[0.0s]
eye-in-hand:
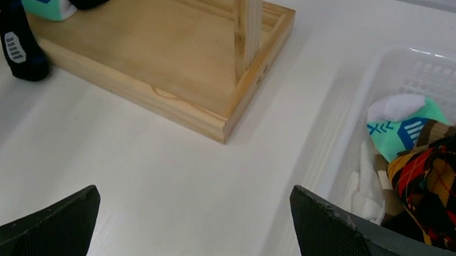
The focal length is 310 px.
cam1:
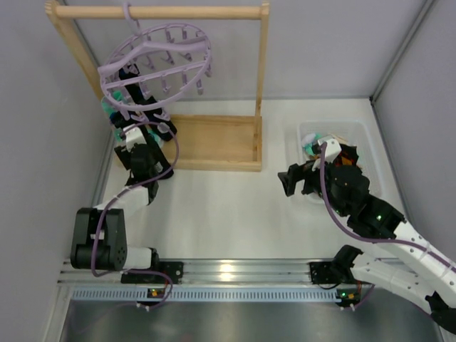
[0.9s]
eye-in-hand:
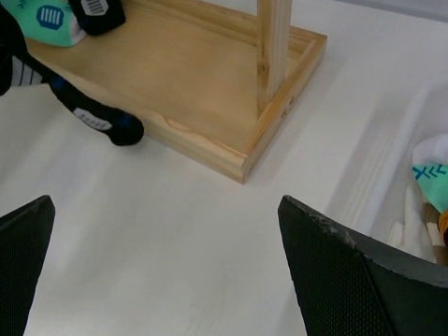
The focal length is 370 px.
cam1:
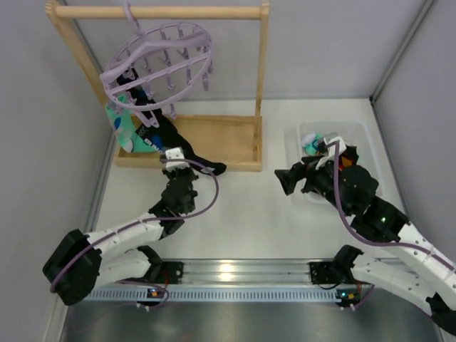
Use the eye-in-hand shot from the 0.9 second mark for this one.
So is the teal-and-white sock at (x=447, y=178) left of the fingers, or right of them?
right
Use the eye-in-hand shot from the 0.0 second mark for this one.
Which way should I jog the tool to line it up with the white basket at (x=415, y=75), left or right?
right
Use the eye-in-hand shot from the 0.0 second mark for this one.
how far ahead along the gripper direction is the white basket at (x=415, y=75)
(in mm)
234
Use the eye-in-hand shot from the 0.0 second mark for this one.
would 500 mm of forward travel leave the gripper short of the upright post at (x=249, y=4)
nope
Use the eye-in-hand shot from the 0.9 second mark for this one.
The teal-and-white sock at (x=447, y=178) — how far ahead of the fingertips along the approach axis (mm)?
148
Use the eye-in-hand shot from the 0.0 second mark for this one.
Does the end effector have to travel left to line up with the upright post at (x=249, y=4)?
nope
